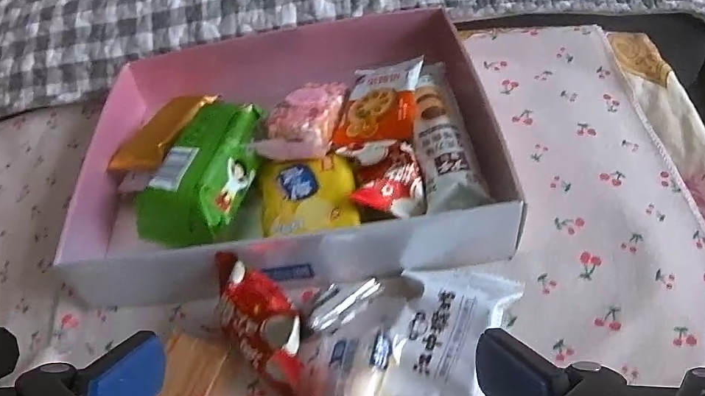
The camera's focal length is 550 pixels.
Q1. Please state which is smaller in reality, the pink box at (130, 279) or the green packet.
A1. The green packet

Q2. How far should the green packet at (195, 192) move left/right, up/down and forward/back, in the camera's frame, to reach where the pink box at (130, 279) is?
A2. Left 35 mm, then down 47 mm, then back 12 mm

